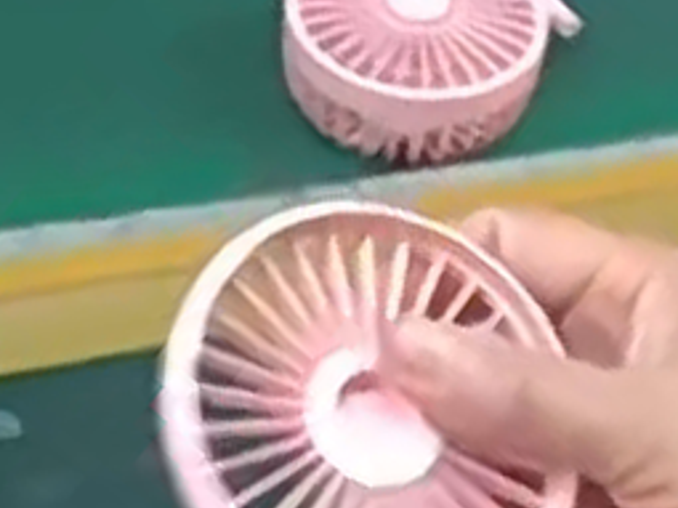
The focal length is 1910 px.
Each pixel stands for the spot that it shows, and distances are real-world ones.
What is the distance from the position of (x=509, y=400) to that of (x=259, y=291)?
0.055 metres

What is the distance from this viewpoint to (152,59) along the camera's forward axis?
0.700 m

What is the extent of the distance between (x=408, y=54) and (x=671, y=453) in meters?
0.288

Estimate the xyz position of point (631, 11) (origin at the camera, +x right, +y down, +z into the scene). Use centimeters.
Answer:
(11.7, -9.7, 76.9)

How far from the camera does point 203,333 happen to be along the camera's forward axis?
376 mm

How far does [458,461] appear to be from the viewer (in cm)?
39.0

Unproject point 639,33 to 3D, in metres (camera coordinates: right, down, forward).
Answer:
(0.120, -0.088, 0.767)

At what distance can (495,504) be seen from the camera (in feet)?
1.285

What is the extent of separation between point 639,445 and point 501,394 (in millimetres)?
29

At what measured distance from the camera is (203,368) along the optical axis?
374mm

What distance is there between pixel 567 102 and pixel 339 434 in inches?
15.87

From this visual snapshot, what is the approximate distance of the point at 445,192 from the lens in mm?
621

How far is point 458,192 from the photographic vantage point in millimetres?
623

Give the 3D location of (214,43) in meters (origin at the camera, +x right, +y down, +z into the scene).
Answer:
(-0.046, -0.077, 0.707)

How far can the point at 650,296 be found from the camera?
40.4 centimetres

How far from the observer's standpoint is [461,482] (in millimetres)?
390
